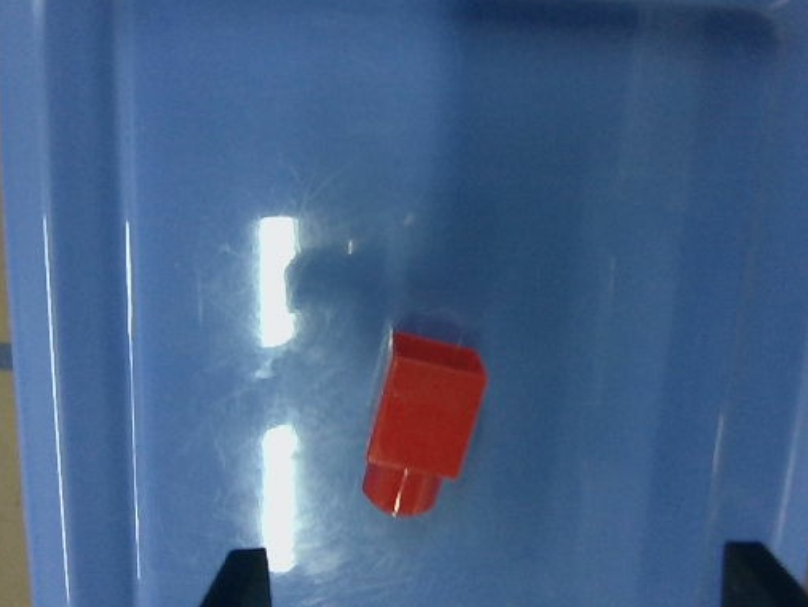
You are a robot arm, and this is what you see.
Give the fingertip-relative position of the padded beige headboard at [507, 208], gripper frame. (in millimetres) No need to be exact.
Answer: padded beige headboard not visible
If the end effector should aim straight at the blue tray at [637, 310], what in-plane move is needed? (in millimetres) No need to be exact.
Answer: 58 mm right; 41 mm up
